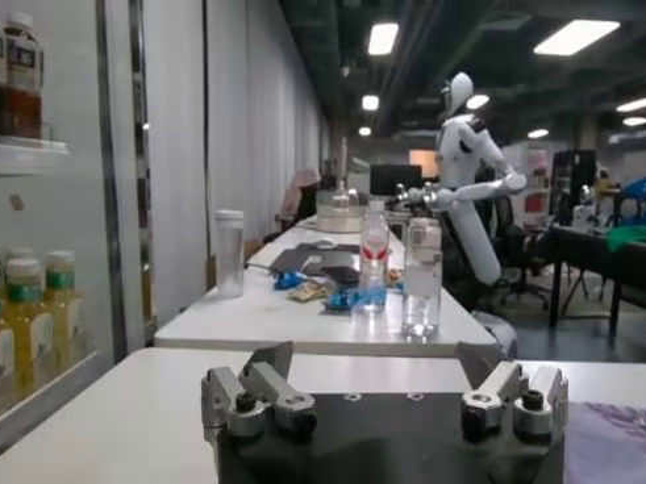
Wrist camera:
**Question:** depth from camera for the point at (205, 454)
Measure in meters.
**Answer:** 0.43 meters.

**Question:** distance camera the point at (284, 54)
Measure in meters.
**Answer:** 5.83 meters.

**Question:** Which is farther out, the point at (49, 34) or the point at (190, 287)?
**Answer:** The point at (190, 287).

